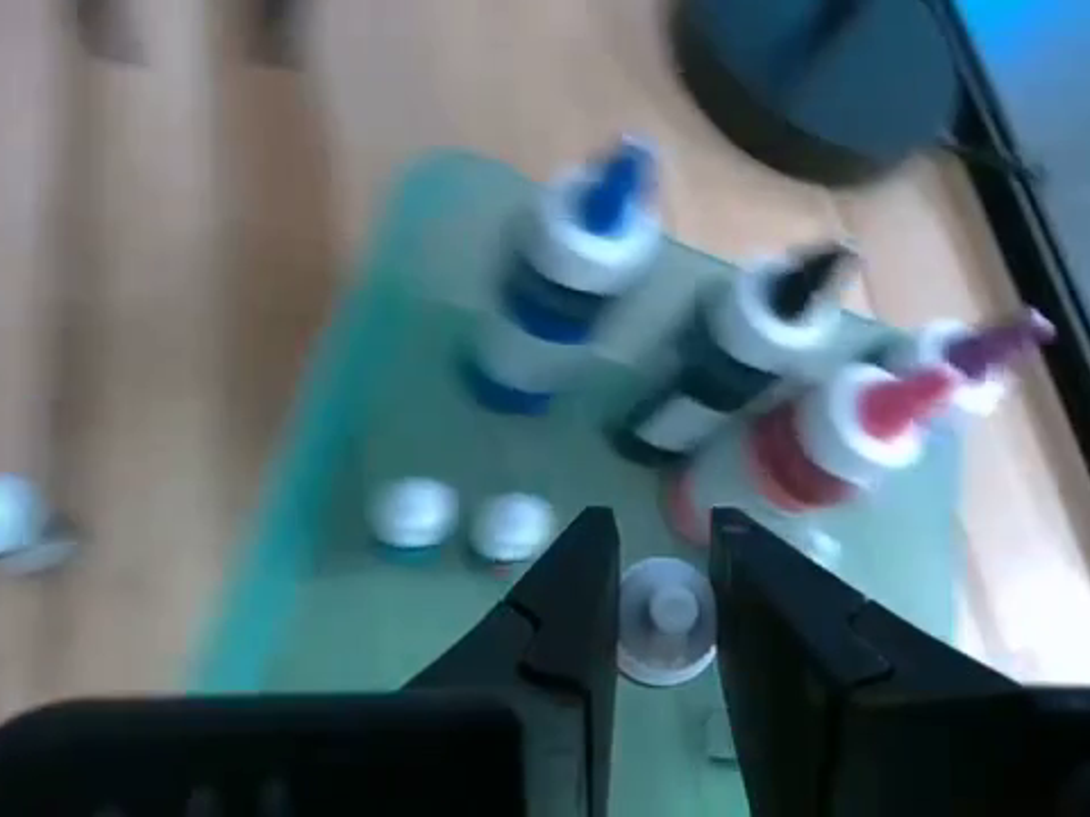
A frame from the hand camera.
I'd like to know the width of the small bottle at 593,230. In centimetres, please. 2.9 cm
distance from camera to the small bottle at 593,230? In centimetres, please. 17.8 cm
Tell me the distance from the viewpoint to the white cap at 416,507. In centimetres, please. 21.4 cm
